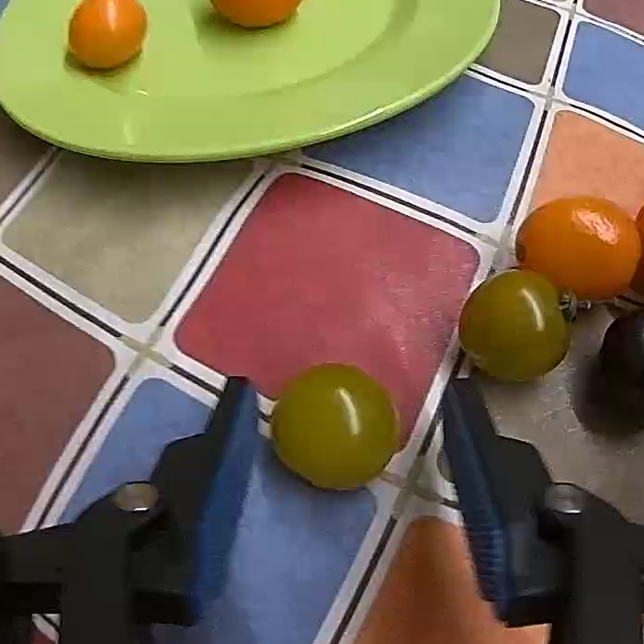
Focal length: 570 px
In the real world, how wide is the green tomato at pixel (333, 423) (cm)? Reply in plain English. Around 2.7 cm, I'd say.
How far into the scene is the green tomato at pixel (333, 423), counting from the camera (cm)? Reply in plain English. Its depth is about 11.4 cm.
